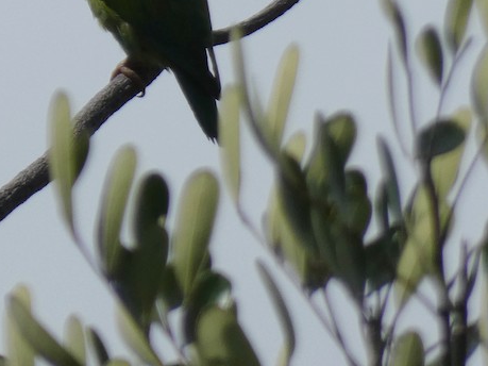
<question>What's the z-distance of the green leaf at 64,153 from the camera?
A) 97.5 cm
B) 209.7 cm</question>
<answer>A</answer>
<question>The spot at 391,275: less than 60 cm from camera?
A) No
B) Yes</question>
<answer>A</answer>
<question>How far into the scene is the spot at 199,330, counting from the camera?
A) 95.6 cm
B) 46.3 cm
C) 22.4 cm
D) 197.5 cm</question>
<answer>A</answer>
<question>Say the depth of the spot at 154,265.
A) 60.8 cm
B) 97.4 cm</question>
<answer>B</answer>
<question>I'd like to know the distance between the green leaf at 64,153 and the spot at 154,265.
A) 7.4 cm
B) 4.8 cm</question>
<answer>A</answer>
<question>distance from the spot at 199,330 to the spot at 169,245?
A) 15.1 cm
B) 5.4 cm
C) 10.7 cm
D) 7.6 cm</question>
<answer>B</answer>
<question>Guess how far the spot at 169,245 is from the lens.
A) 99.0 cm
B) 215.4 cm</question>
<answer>A</answer>
